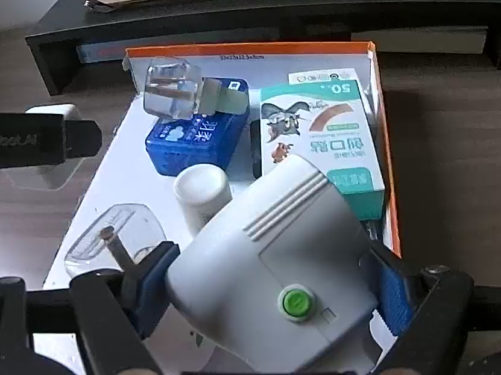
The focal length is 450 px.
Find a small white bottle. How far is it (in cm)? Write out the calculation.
Pixel: (202, 188)
Edge pixels: (180, 206), (229, 186)
Apparent size = √((229 - 180)² + (206 - 186)²) = 53 px
Real size ≈ 3.0 cm
Depth = focal length · real size / apparent size = 450 · 3.0 / 53 = 25.5 cm
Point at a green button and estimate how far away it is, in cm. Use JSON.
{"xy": [296, 303], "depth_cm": 10.8}
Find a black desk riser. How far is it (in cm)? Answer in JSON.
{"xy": [265, 15], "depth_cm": 38.9}
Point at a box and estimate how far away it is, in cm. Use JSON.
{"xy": [389, 189], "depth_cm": 25.9}
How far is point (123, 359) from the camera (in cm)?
6.2
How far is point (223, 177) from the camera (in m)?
0.26
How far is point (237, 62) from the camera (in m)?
0.40
